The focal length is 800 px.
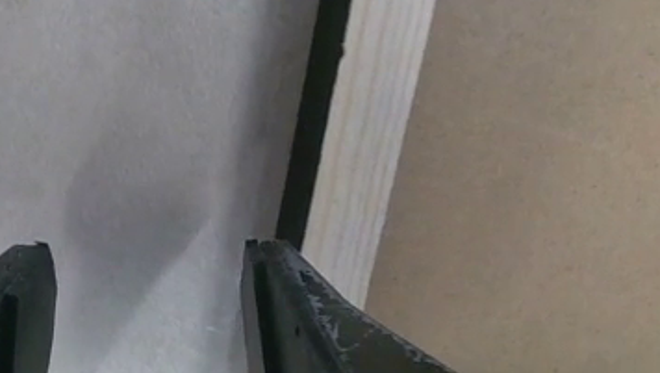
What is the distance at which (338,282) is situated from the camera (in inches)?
6.71

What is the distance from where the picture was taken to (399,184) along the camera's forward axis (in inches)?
6.95

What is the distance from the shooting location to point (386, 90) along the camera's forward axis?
0.16m

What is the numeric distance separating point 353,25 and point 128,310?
78mm

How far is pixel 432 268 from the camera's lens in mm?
187

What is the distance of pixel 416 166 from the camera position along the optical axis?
0.577ft

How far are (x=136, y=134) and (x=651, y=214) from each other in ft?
0.38

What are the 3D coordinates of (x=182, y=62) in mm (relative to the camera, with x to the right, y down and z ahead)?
(-29, -24, 154)

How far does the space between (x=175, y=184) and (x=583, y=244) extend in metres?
0.09

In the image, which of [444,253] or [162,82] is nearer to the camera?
[162,82]

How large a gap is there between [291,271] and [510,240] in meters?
0.08

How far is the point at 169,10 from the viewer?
149 millimetres

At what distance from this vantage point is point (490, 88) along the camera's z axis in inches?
6.82

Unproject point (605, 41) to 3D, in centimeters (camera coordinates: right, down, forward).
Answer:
(5.6, -3.0, 17.5)

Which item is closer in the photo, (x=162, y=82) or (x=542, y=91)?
(x=162, y=82)

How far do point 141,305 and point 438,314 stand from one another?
68 millimetres

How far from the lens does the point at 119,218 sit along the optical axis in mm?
163

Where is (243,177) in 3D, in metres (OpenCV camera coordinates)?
(-0.019, -0.002, 0.167)

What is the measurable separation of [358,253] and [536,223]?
0.04 m

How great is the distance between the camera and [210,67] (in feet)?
0.51
